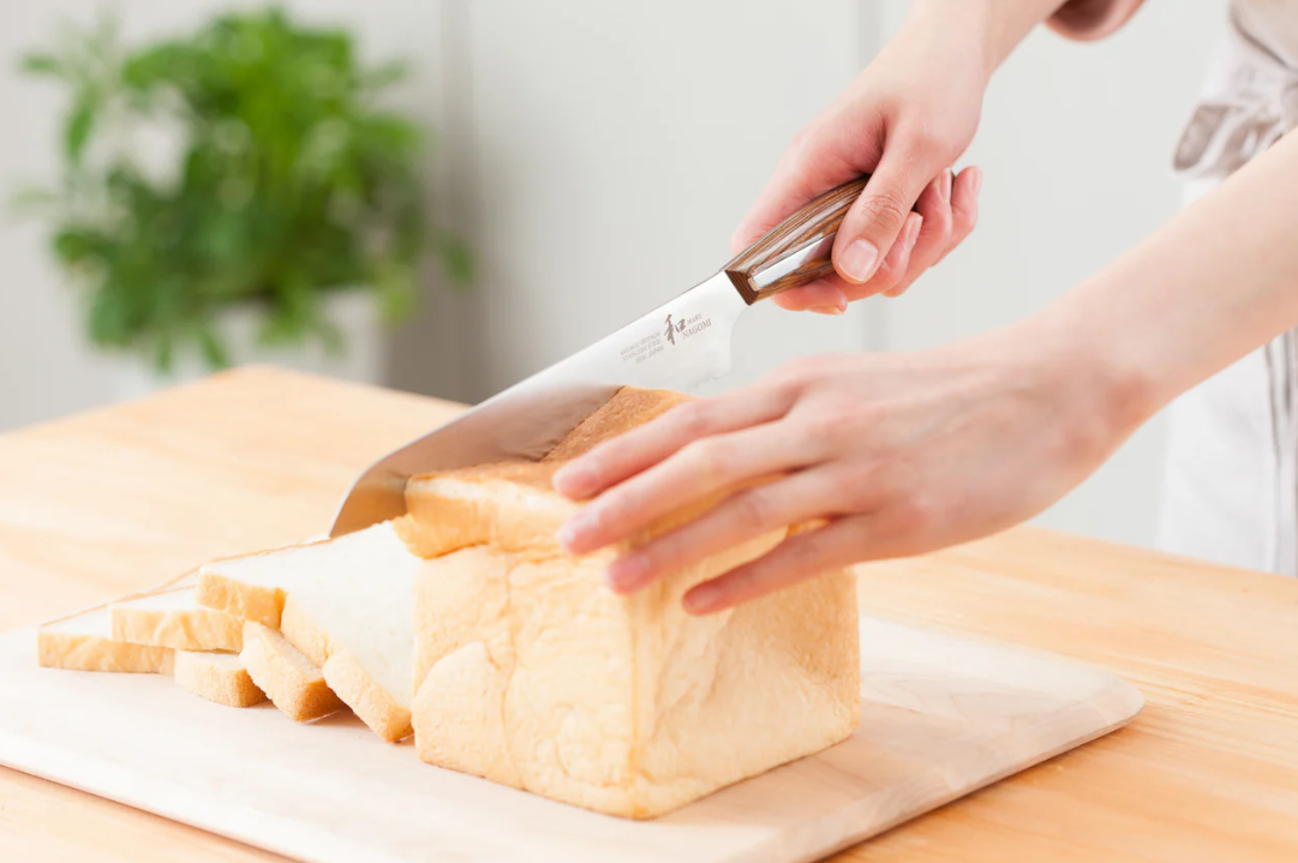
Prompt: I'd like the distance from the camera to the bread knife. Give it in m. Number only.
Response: 0.80

